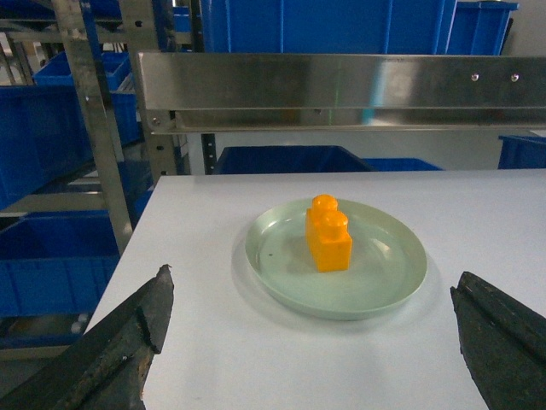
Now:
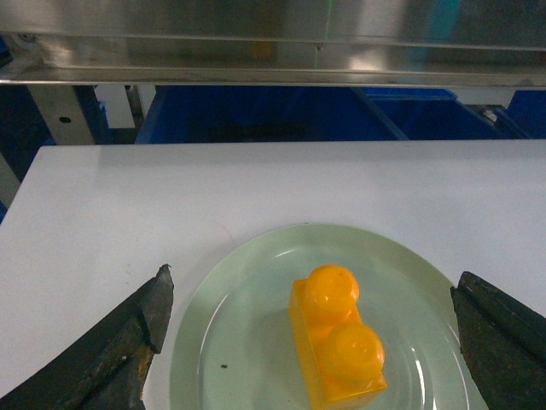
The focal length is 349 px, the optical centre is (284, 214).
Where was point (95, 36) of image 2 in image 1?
[204, 109]
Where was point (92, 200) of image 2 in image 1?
[192, 197]
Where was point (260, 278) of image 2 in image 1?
[290, 223]
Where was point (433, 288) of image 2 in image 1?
[390, 224]
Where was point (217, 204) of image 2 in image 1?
[264, 197]
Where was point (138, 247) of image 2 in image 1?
[220, 215]
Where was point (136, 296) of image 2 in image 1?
on the gripper
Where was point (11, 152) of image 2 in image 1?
[130, 193]
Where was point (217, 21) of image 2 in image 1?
[265, 98]
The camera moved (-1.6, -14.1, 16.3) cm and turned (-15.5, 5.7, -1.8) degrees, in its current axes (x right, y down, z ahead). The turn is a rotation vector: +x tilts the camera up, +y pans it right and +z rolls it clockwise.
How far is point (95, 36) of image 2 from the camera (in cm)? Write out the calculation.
In image 1: (204, 109)
Lens distortion: small
Corrected for the turn = (204, 109) rotated by (15.5, -5.7, 1.8) degrees = (158, -15)
Parallax in x = 158 - 95 = 63 px
Pixels from centre = 158 - 284 = -126 px
Depth = (focal length · move right - pixels from centre · move ahead) / parallax = (349 · (-1.6) - (-126) · 16.3) / 63 = (-558.4 - (-2053.8)) / 63 = 1495.4 / 63 = 23.7 cm
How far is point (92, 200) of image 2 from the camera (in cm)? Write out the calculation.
In image 1: (192, 197)
Lens distortion: small
Corrected for the turn = (192, 197) rotated by (15.5, -5.7, 1.8) degrees = (150, 93)
Parallax in y = 93 - 200 = -107 px
Pixels from centre = 93 - 214 = -121 px
Depth = (focal length · move down - pixels from centre · move ahead) / parallax = (349 · (-14.1) - (-121) · 16.3) / (-107) = (-4920.9 - (-1972.3)) / (-107) = -2948.6 / (-107) = 27.6 cm
